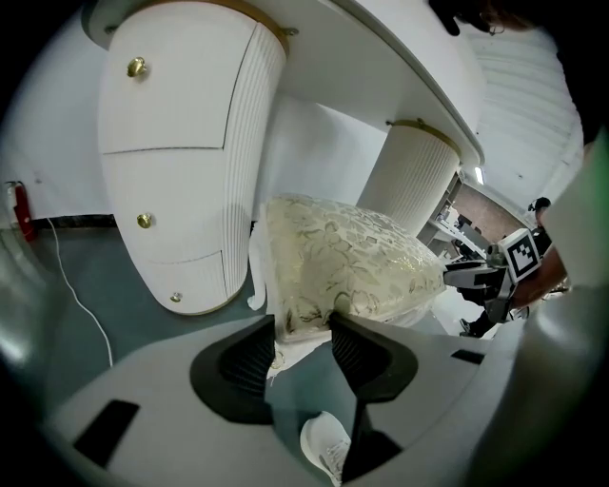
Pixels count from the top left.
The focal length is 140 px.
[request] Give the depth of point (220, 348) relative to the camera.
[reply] approximately 57 mm
